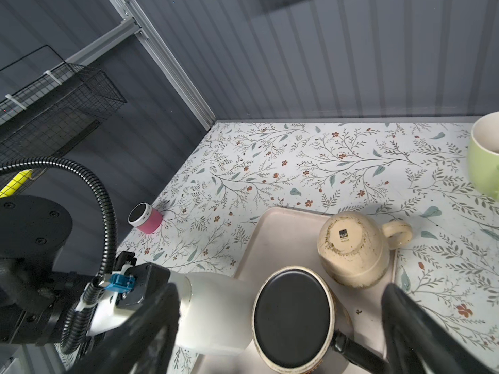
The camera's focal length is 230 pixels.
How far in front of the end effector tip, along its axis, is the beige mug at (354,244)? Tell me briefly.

Approximately 16.4 centimeters.

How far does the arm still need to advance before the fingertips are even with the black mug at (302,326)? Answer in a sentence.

It's 8.6 centimeters.

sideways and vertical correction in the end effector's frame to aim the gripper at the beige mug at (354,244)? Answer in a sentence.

The sideways and vertical offset from the gripper's axis to the beige mug at (354,244) is 9.3 centimeters to the right and 13.1 centimeters down.

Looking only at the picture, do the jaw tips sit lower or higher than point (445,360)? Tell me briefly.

In the picture, the jaw tips appear higher than point (445,360).

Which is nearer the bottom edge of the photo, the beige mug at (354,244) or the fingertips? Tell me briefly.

The fingertips are nearer the bottom of the photo than the beige mug at (354,244).

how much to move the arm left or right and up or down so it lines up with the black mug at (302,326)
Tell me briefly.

2.1 centimeters to the right and 16.6 centimeters down, roughly.

